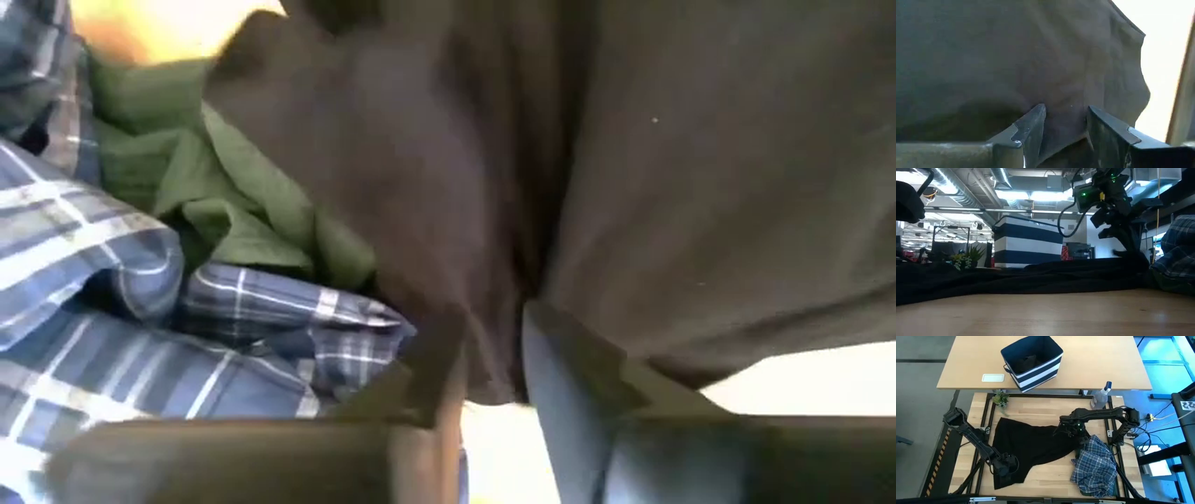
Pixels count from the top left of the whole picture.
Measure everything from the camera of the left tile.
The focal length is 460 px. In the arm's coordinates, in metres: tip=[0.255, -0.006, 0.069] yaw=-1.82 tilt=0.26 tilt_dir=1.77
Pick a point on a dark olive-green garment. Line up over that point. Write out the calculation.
Dark olive-green garment: at (240, 210)
Going straight down, the gripper lands at: (521, 218)
Offset right in the picture ≈ -0.092 m
Offset up in the picture ≈ 0.009 m
Picture right, in the arm's axes = (cos(yaw), sin(yaw)) = (cos(-1.82), sin(-1.82)) = (-0.247, -0.969)
Picture up, in the arm's axes = (-sin(yaw), cos(yaw)) = (0.969, -0.247)
Move = offset right × picture right + offset up × picture up = -0.092 × (-0.247, -0.969) + 0.009 × (0.969, -0.247) = (0.031, 0.087) m
New position = tip + move = (0.255, -0.006) + (0.031, 0.087) = (0.286, 0.081) m
Length of the move = √(0.031² + 0.087²) = 0.092 m
Lined up to begin with (within 0.02 m)? 0.092 ≥ 0.02, so no
